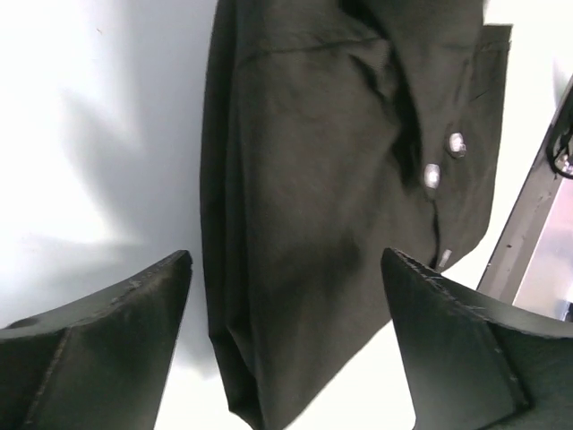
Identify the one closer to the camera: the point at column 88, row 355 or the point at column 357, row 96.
the point at column 88, row 355

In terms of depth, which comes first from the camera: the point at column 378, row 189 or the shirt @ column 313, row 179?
the shirt @ column 313, row 179

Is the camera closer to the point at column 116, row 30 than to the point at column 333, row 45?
yes

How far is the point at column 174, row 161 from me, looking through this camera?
143mm

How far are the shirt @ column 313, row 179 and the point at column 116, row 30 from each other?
91mm

